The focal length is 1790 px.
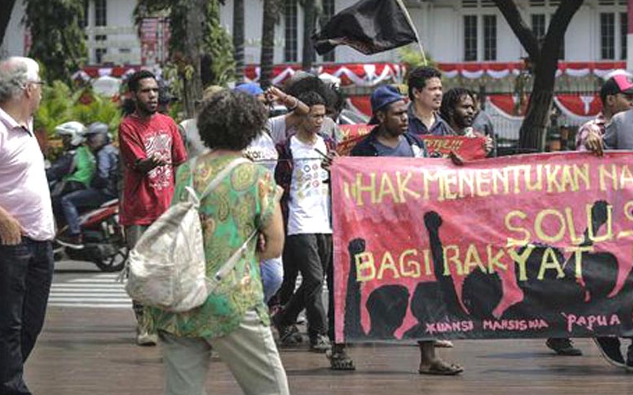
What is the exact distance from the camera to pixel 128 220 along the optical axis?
1199 centimetres

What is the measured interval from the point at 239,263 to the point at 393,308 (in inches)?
145

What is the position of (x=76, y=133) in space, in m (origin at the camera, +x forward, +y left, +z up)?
(21.10, 2.83, 0.75)

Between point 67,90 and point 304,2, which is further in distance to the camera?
point 304,2

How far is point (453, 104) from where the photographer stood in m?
12.7

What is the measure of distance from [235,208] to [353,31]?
680 centimetres

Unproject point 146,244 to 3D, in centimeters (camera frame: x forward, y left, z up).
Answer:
(697, 66, -18)

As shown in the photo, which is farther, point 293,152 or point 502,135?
point 502,135

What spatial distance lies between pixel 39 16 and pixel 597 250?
5260 centimetres

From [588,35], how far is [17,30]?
22706 millimetres

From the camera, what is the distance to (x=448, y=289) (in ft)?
34.8

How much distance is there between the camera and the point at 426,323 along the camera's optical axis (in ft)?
34.5

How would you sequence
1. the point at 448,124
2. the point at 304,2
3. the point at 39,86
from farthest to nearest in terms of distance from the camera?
the point at 304,2, the point at 448,124, the point at 39,86

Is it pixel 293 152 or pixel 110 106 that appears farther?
pixel 110 106

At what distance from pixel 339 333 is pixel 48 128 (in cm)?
1696

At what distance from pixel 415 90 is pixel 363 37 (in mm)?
2127

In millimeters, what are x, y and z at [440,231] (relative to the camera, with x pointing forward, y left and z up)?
(10633, -742, -202)

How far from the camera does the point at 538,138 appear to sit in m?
31.3

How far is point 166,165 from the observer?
11.9 metres

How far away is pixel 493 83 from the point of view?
63.9 metres

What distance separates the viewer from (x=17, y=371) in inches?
343

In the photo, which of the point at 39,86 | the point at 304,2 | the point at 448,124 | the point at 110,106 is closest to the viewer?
the point at 39,86

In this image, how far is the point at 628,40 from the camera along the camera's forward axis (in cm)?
3519
